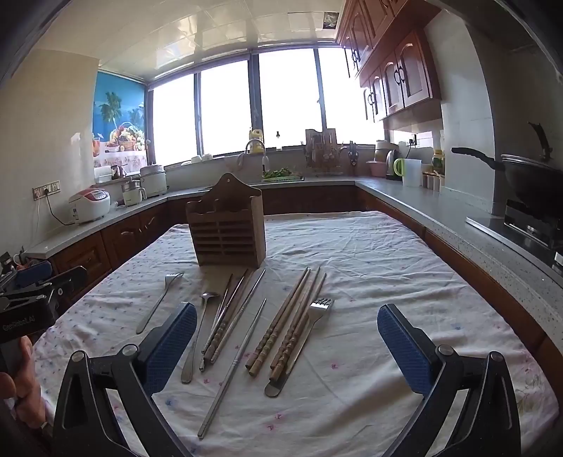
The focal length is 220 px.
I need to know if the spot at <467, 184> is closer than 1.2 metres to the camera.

Yes.

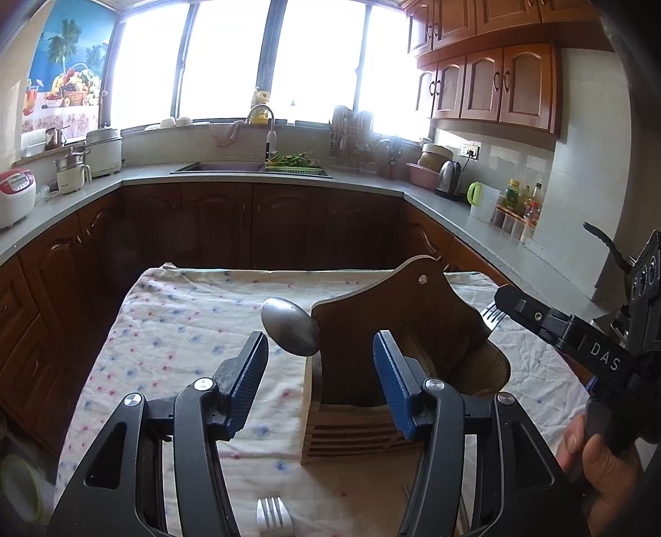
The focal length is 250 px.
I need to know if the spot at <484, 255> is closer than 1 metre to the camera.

Yes.

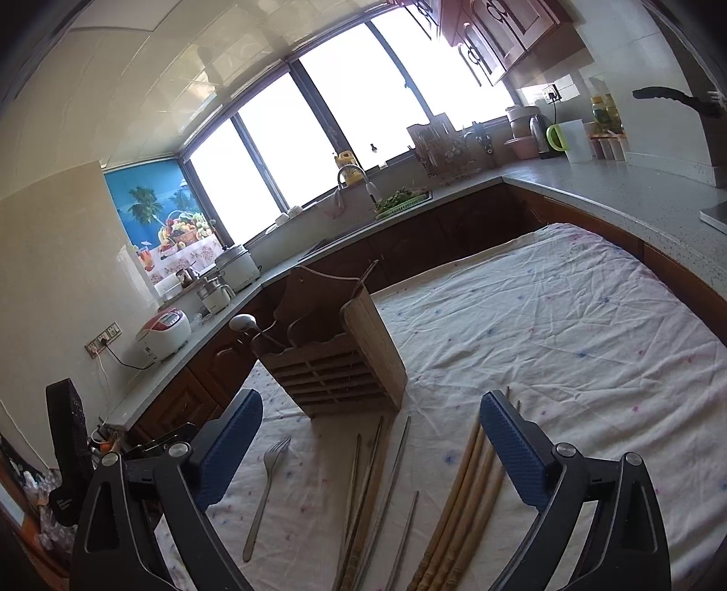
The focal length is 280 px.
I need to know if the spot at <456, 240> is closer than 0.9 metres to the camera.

No.

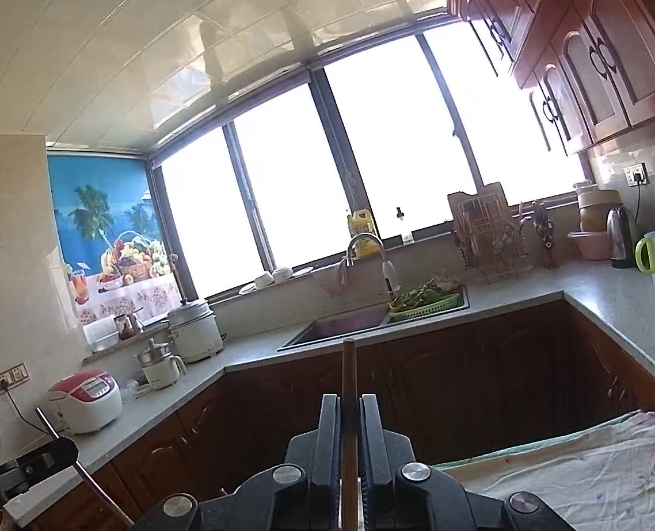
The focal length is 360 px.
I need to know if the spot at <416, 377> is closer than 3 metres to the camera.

Yes.

